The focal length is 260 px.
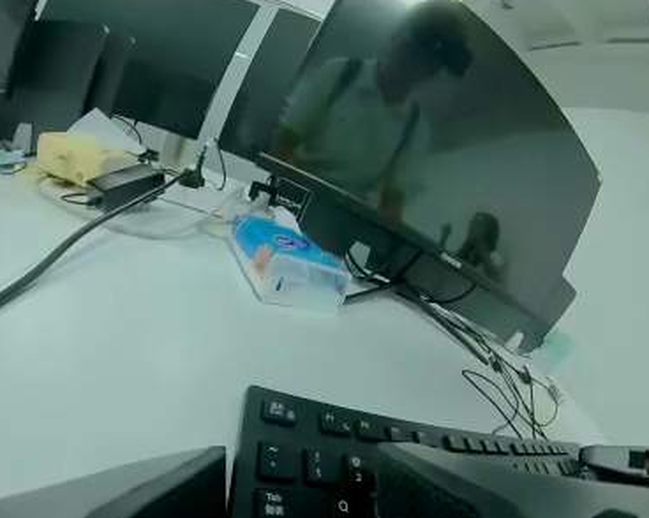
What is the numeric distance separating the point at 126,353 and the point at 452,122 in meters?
0.420

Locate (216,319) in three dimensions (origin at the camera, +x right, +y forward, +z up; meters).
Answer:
(-0.080, 0.181, -0.043)

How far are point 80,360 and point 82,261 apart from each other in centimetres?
10.6

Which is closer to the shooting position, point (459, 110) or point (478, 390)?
point (478, 390)

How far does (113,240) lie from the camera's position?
0.686 feet

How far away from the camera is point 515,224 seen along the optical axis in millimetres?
399

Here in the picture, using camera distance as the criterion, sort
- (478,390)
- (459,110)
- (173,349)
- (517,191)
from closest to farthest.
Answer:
(173,349) < (478,390) < (459,110) < (517,191)

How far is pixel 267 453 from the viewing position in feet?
0.265

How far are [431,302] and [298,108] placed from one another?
1.448 feet

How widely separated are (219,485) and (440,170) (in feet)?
1.277

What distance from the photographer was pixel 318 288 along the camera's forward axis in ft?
0.864

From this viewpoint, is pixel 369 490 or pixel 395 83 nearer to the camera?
pixel 369 490

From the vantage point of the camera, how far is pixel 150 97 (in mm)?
500

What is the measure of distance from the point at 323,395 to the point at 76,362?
149 millimetres

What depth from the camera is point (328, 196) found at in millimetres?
318

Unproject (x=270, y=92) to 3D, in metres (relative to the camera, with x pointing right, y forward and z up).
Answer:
(-0.107, 0.540, 0.362)

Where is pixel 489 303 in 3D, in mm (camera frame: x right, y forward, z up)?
(390, 576, -92)

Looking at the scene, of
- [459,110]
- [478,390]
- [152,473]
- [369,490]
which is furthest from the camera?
[459,110]

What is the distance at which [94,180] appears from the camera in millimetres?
246

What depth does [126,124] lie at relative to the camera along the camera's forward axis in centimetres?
53.3

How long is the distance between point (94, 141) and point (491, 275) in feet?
2.060

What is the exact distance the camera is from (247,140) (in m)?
0.560

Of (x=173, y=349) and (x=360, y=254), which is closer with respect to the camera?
(x=173, y=349)
